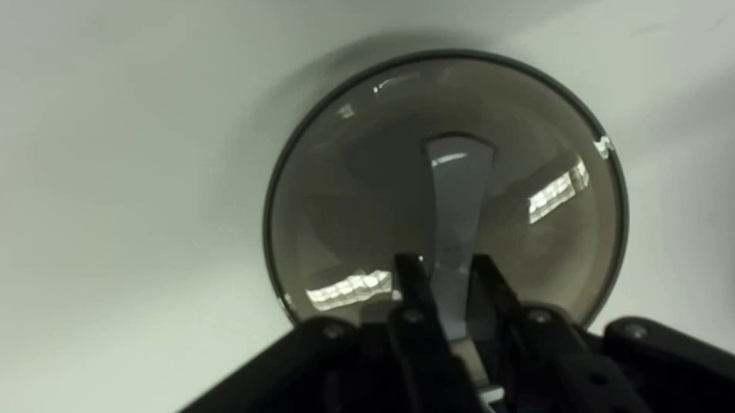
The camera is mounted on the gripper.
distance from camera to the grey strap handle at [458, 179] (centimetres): 17
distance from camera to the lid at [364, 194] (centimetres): 18
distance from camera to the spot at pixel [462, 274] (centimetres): 17
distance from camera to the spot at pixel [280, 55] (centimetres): 18
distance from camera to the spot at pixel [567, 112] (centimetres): 18
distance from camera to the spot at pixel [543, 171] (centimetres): 18
